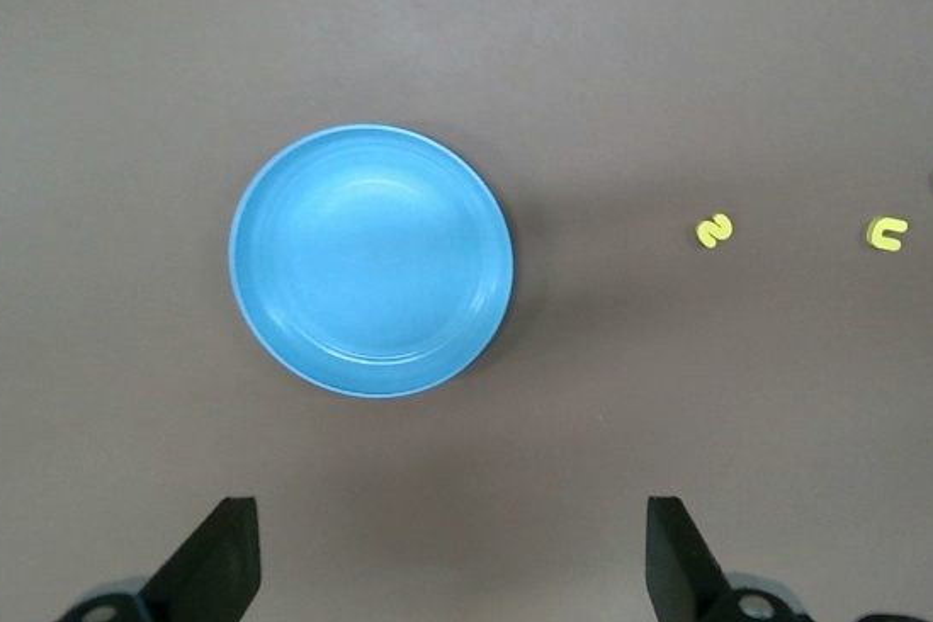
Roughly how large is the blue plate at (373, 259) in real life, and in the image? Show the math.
Real size ≈ 19.7 cm
Opposite edges: (230, 261), (512, 261)
Apparent size = 512 - 230 = 282 px
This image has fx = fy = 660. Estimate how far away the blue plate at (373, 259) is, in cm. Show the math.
Depth = focal length × real size / apparent size = 660 × 19.7 / 282 = 46.1 cm
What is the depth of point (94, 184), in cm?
46.9
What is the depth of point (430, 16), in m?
0.446
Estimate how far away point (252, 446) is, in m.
0.519
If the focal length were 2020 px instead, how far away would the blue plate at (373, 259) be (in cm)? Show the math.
Depth = focal length × real size / apparent size = 2020 × 19.7 / 282 = 141.1 cm
